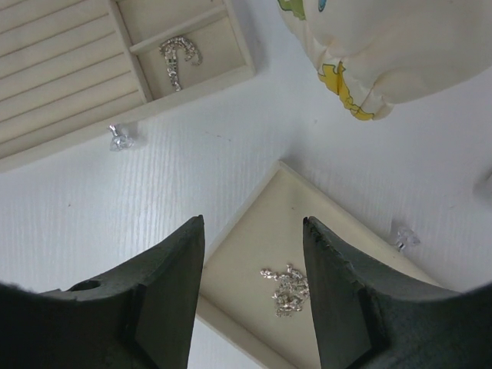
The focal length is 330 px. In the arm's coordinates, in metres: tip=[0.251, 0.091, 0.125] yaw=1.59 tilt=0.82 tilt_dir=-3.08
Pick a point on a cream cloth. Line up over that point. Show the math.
Cream cloth: pixel (392, 50)
Where the gripper would land: (261, 196)
Offset right in the picture ≈ 0.045 m
Offset up in the picture ≈ 0.060 m
Picture right, in the arm's axes = (cos(yaw), sin(yaw)) = (cos(1.59), sin(1.59)) = (-0.019, 1.000)
Picture up, in the arm's axes = (-sin(yaw), cos(yaw)) = (-1.000, -0.019)
Move = offset right * picture right + offset up * picture up = 0.045 * (-0.019, 1.000) + 0.060 * (-1.000, -0.019) = (-0.061, 0.044) m
Target = tip + move = (0.251, 0.091) + (-0.061, 0.044) = (0.190, 0.135) m
Distance to move = sqrt((-0.061)^2 + 0.044^2) = 0.075 m
Lined up already (within 0.02 m)? 0.075 >= 0.02, so no
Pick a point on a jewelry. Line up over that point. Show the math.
Jewelry: pixel (179, 41)
Where the gripper would land: (261, 196)
Offset right in the picture ≈ -0.061 m
Offset up in the picture ≈ 0.118 m
Picture right, in the arm's axes = (cos(yaw), sin(yaw)) = (cos(1.59), sin(1.59)) = (-0.019, 1.000)
Picture up, in the arm's axes = (-sin(yaw), cos(yaw)) = (-1.000, -0.019)
Move = offset right * picture right + offset up * picture up = -0.061 * (-0.019, 1.000) + 0.118 * (-1.000, -0.019) = (-0.117, -0.063) m
Target = tip + move = (0.251, 0.091) + (-0.117, -0.063) = (0.134, 0.028) m
Distance to move = sqrt((-0.117)^2 + (-0.063)^2) = 0.133 m
Lined up already (within 0.02 m)? 0.133 >= 0.02, so no
